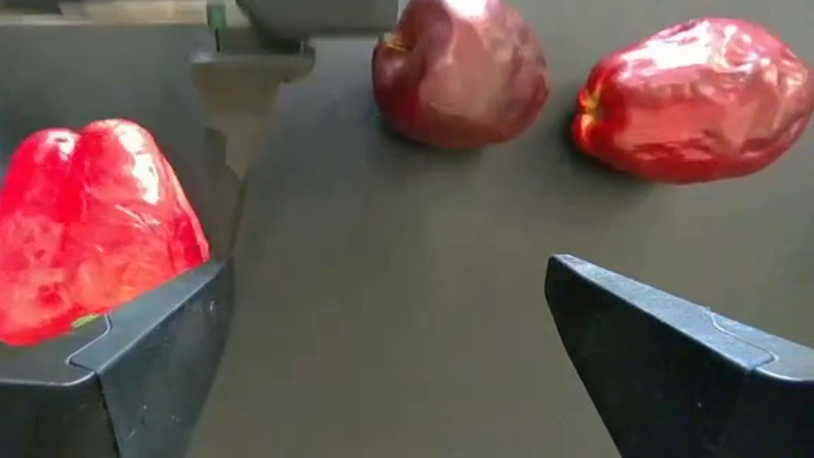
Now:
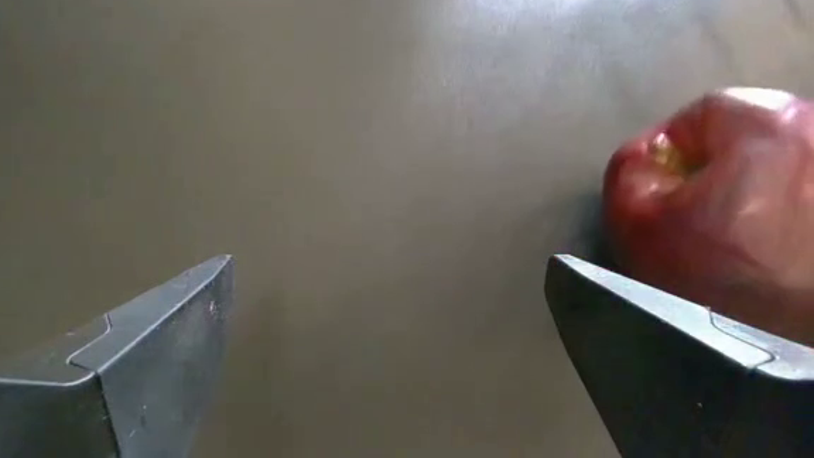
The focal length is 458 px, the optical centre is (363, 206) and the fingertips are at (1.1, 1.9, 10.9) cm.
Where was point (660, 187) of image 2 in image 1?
[395, 66]
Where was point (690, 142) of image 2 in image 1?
[409, 30]
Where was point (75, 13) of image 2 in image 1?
out of view
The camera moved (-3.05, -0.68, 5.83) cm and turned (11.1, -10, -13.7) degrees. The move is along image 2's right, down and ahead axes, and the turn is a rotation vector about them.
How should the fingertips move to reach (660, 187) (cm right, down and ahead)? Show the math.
In image 1: (395, 66)
Lens distortion: small
With the camera's turn undone = (395, 66) rotated by (-11.1, 10, 13.7) degrees = (496, 176)
Disparity in x = 496 − 660 = -164 px
Pixels from centre = 496 − 363 = 133 px
Depth = (focal length × move right − pixels from centre × move ahead) ÷ disparity = (458 × (-3.05) − 133 × 5.83) ÷ (-164) = (-1396.9 − 775.39) ÷ (-164) = -2172.29 ÷ (-164) = 13.2 cm
Right of the camera = (x − centre x) × depth ÷ focal length = (660 − 363) × 13.2 ÷ 458 = 8.6 cm
Down from the camera = (y − centre y) × depth ÷ focal length = (187 − 206) × 13.2 ÷ 458 = -0.5 cm
Offset = (right, down, depth) − fingertips = (8.6, -0.5, 13.2) − (1.1, 1.9, 10.9) = (7.5, -2.4, 2.3) cm
Between the fingers? no
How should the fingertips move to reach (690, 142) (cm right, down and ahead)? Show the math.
In image 1: (409, 30)
Lens distortion: small
With the camera's turn undone = (409, 30) rotated by (-11.1, 10, 13.7) degrees = (517, 145)
Disparity in x = 517 − 690 = -173 px
Pixels from centre = 517 − 363 = 154 px
Depth = (focal length × move right − pixels from centre × move ahead) ÷ disparity = (458 × (-3.05) − 154 × 5.83) ÷ (-173) = (-1396.9 − 897.82) ÷ (-173) = -2294.72 ÷ (-173) = 13.3 cm
Right of the camera = (x − centre x) × depth ÷ focal length = (690 − 363) × 13.3 ÷ 458 = 9.5 cm
Down from the camera = (y − centre y) × depth ÷ focal length = (142 − 206) × 13.3 ÷ 458 = -1.9 cm
Offset = (right, down, depth) − fingertips = (9.5, -1.9, 13.3) − (1.1, 1.9, 10.9) = (8.4, -3.8, 2.4) cm
Between the fingers? no
